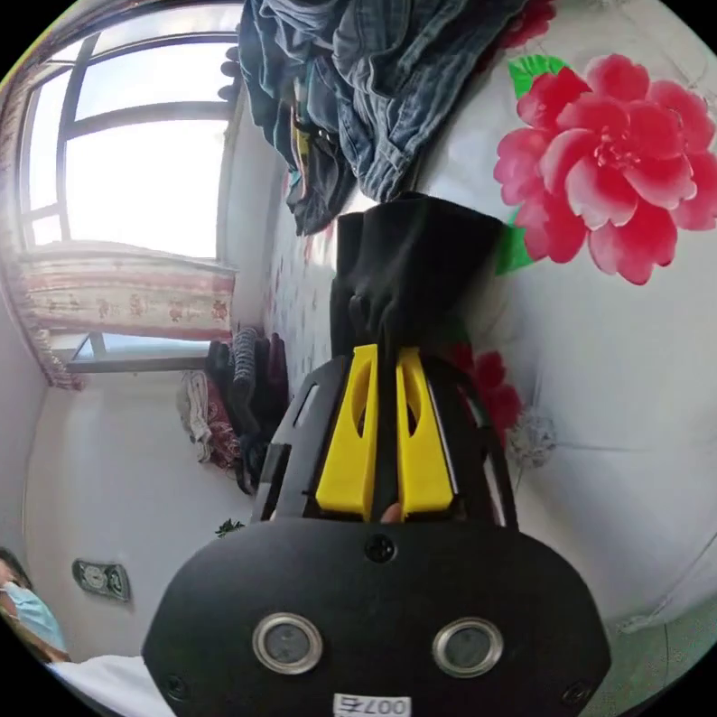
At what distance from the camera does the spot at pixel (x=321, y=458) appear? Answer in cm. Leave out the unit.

7.2

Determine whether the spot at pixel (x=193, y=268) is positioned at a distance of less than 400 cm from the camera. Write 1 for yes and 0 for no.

1

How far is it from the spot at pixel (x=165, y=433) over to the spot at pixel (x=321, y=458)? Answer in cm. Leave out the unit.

226.4

